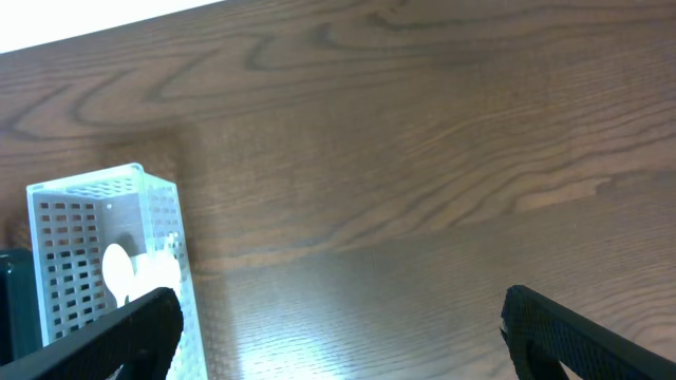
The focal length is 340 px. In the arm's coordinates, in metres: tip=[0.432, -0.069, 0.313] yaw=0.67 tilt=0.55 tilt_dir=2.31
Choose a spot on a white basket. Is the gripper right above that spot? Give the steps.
White basket: pixel (97, 209)
Going straight down, the gripper lands at: (347, 250)
Offset right in the picture ≈ -0.313 m
Offset up in the picture ≈ 0.048 m
Picture right, in the arm's axes = (cos(yaw), sin(yaw)) = (cos(0.67), sin(0.67)) = (0.784, 0.621)
Picture up, in the arm's axes = (-sin(yaw), cos(yaw)) = (-0.621, 0.784)
Move = offset right × picture right + offset up × picture up = -0.313 × (0.784, 0.621) + 0.048 × (-0.621, 0.784) = (-0.275, -0.157) m
Goal = tip + move = (0.432, -0.069) + (-0.275, -0.157) = (0.157, -0.226) m
Distance to move = √((-0.275)² + (-0.157)²) = 0.317 m
Lined up (within 0.02 m)? 0.317 ≥ 0.02, so no
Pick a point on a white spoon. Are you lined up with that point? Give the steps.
White spoon: pixel (118, 269)
Going straight down, the gripper lands at: (347, 250)
Offset right in the picture ≈ -0.275 m
Offset up in the picture ≈ -0.025 m
Picture right, in the arm's axes = (cos(yaw), sin(yaw)) = (cos(0.67), sin(0.67)) = (0.784, 0.621)
Picture up, in the arm's axes = (-sin(yaw), cos(yaw)) = (-0.621, 0.784)
Move = offset right × picture right + offset up × picture up = -0.275 × (0.784, 0.621) + (-0.025) × (-0.621, 0.784) = (-0.200, -0.190) m
Goal = tip + move = (0.432, -0.069) + (-0.200, -0.190) = (0.232, -0.259) m
Distance to move = √((-0.200)² + (-0.190)²) = 0.276 m
Lined up (within 0.02 m)? 0.276 ≥ 0.02, so no
